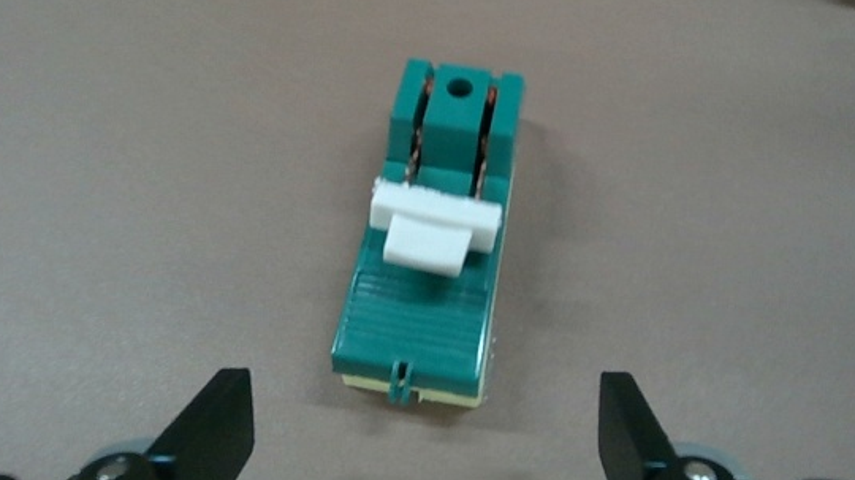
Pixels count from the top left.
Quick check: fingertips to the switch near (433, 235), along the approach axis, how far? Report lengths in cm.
1.4 centimetres.
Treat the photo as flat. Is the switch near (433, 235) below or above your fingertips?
The switch near (433, 235) appears above the fingertips in the photo.
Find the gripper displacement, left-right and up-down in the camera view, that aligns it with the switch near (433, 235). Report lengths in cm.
0.1 centimetres right and 4.4 centimetres up, roughly.
